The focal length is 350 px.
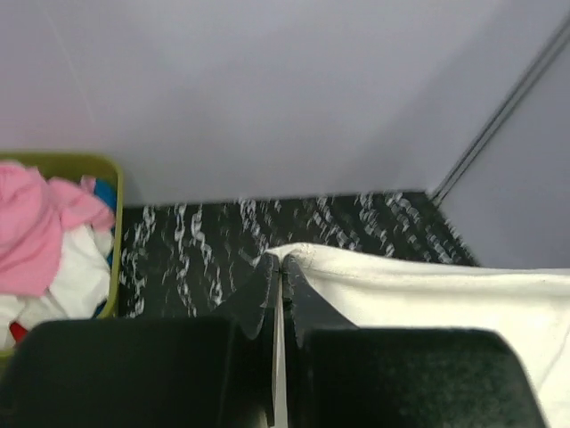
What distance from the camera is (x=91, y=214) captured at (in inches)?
22.73

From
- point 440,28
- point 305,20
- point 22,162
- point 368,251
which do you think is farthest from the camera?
point 368,251

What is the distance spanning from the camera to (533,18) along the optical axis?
2.345 feet

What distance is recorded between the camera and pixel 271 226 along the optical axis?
2.817 feet

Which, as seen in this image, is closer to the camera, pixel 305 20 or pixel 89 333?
pixel 89 333

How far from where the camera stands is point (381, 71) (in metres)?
0.71

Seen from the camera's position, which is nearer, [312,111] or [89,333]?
[89,333]

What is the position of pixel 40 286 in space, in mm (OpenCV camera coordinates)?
(-344, 97, 480)

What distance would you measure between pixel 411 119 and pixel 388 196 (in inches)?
10.42

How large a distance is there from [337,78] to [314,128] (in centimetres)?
12.6

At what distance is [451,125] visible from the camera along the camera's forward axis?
2.970 ft

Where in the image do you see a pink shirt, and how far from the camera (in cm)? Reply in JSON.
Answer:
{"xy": [36, 232], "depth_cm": 50.2}

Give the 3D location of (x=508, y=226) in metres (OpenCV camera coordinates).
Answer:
(0.586, 0.023, 0.910)

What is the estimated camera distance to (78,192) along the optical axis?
24.02 inches

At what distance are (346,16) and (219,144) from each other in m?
0.34

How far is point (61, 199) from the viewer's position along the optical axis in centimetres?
57.9

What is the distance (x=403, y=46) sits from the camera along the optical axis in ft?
2.23

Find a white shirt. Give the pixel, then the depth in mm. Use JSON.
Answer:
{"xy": [76, 268], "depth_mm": 510}

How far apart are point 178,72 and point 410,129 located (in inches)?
22.53
